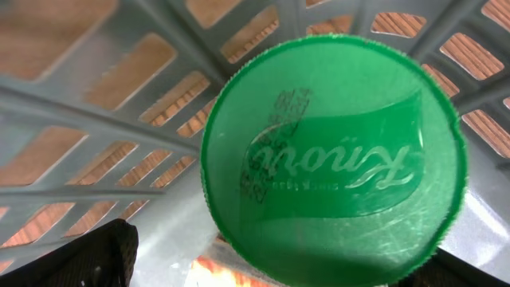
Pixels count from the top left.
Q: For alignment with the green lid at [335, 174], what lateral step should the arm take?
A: right: 1.9 cm
